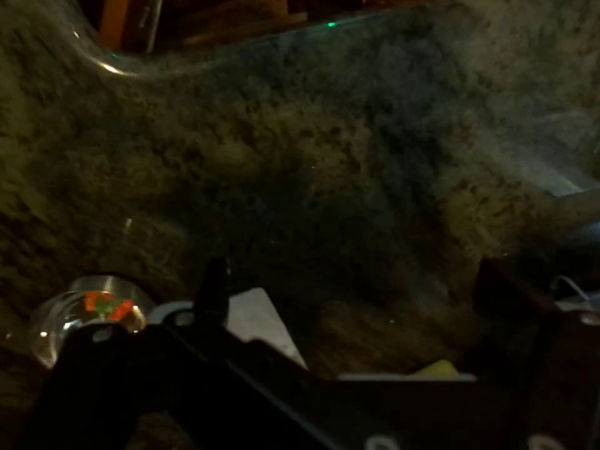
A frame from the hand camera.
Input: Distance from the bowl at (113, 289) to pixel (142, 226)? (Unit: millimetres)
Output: approx. 68 mm
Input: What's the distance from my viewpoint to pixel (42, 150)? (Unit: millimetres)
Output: approx. 372 mm
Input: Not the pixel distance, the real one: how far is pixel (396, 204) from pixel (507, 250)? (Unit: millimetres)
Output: approx. 141 mm
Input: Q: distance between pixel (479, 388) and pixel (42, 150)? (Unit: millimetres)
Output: approx. 387 mm
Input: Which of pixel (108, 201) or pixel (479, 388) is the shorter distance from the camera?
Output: pixel (479, 388)
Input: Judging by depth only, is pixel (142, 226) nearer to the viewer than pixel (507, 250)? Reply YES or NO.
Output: YES
